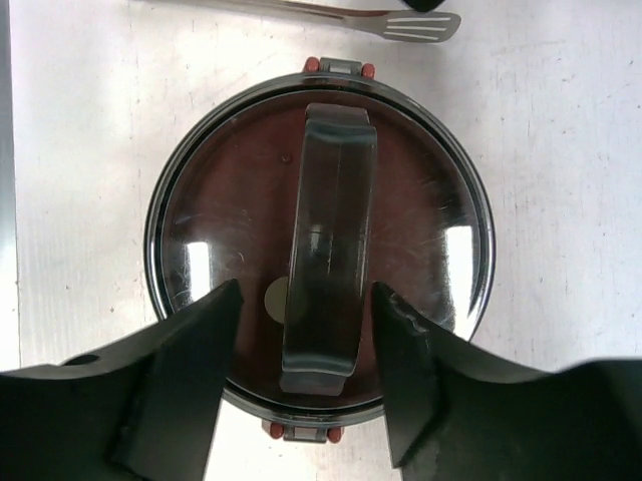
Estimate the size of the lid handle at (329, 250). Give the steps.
Real size ≈ 10.3 cm
Endpoints: (316, 394), (344, 106)
Size in the image = √((344 − 316)² + (394 − 106)²) = 289 px
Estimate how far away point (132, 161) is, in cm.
30.0
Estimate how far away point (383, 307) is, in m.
0.123
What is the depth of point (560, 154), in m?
0.319
